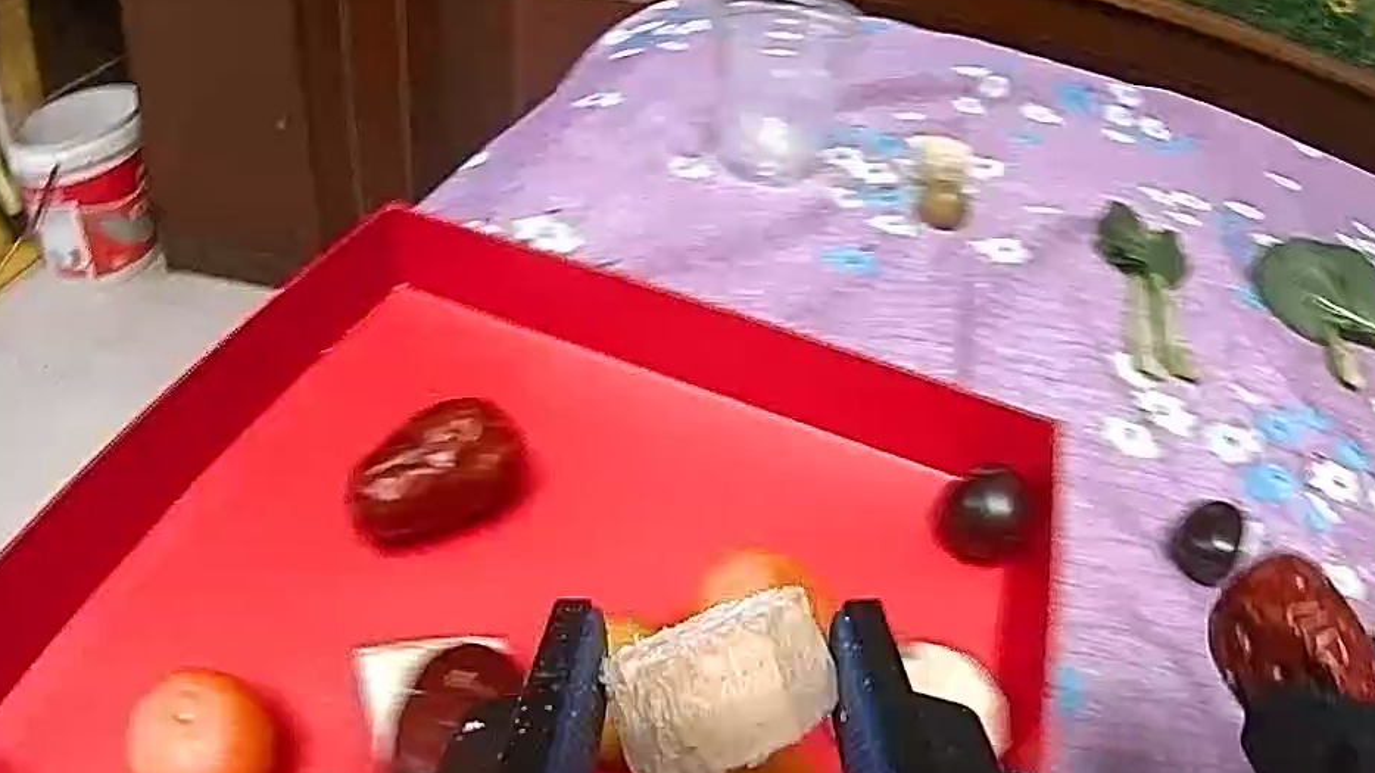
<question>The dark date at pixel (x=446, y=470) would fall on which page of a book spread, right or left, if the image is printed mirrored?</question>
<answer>Right.</answer>
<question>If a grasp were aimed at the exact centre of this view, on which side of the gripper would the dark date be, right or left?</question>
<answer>Left.</answer>
